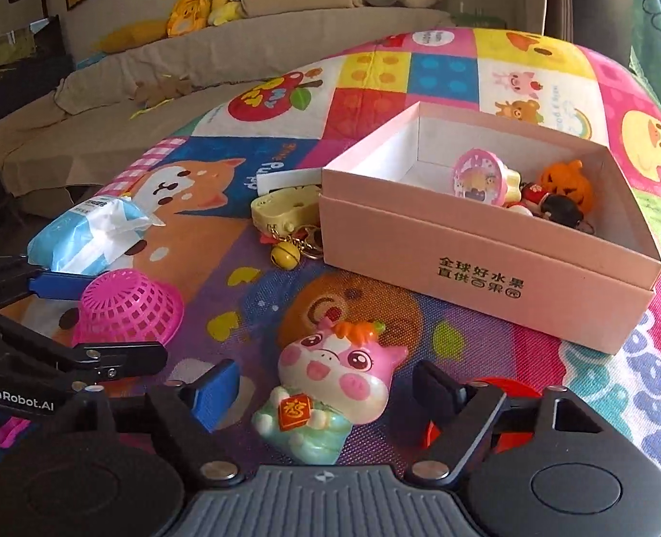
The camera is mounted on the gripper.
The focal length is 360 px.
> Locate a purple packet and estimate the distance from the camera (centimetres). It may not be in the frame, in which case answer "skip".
skip
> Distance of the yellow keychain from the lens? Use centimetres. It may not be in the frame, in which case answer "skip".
24.9 centimeters
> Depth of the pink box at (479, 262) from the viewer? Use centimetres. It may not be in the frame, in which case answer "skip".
17.9 centimeters
